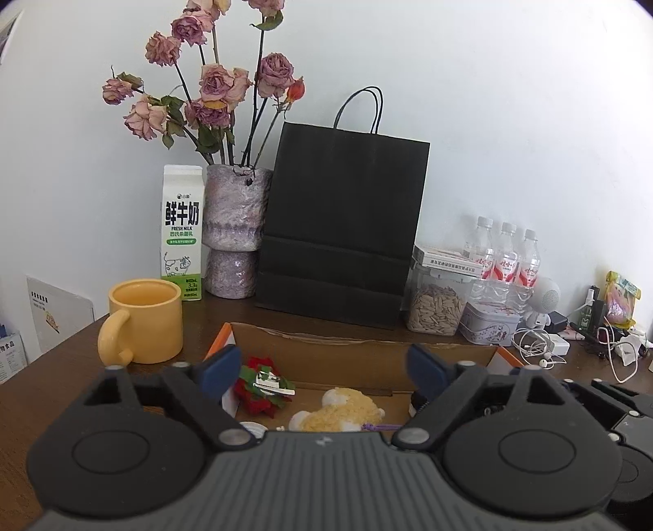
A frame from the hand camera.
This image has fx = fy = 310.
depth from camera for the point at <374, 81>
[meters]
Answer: 0.528 metres
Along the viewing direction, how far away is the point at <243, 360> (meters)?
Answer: 0.310 metres
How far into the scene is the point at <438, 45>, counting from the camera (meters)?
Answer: 0.491 metres
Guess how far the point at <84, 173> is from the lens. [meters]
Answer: 0.616 metres
